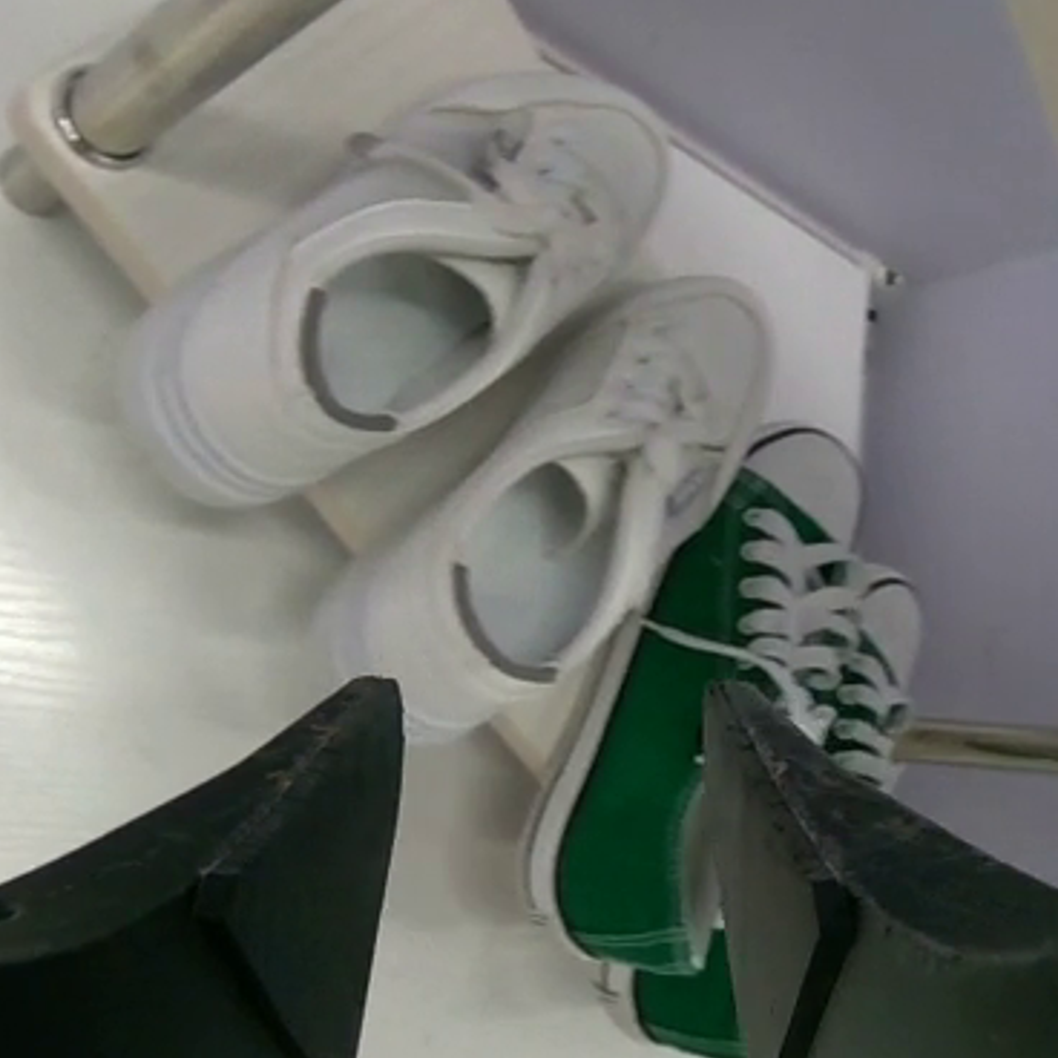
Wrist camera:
- If fog creeps into the image from the bottom edge, which of the white sneaker at x=481, y=219 or the green sneaker at x=616, y=878 is swallowed first?
= the green sneaker
- If the photo is rotated 90 degrees clockwise, which ends up farther right: the white sneaker at x=481, y=219 or the green sneaker at x=616, y=878?
= the white sneaker
